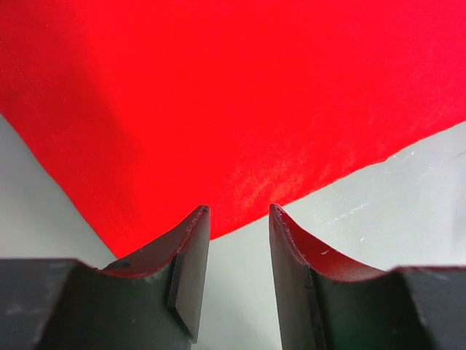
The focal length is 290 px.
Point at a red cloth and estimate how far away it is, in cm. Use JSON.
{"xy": [159, 109], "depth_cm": 16.8}
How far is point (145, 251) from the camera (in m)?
0.087
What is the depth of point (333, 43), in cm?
17.8
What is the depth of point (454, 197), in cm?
28.4
